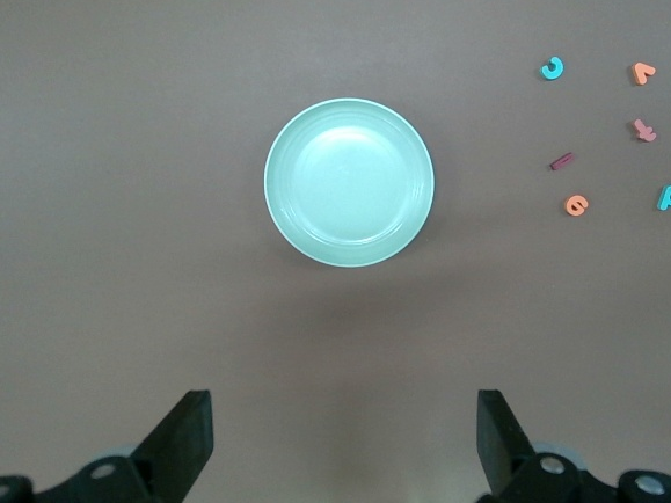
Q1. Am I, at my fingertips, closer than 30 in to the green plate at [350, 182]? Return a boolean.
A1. true

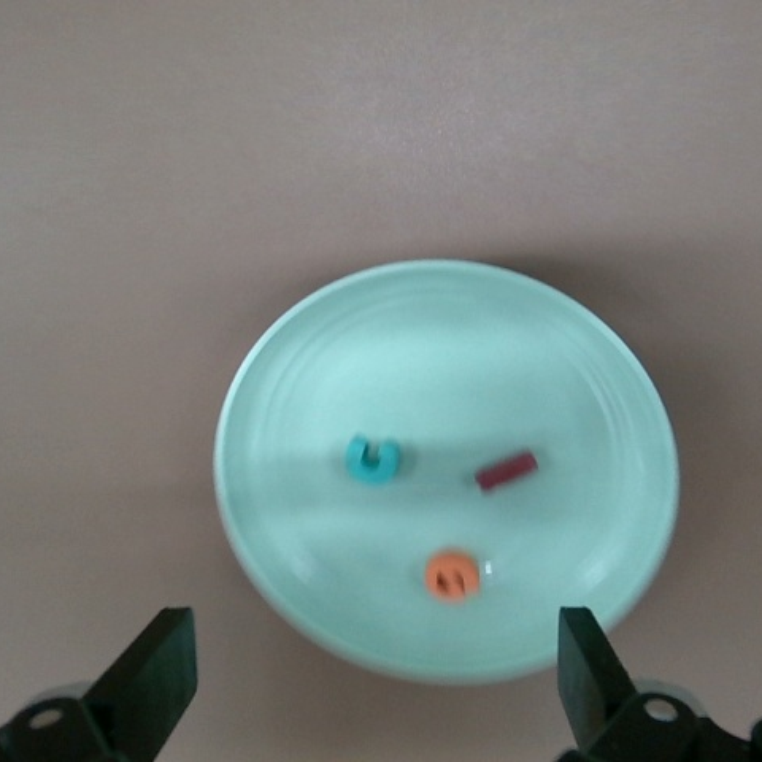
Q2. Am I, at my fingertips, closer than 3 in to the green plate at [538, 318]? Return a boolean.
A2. false

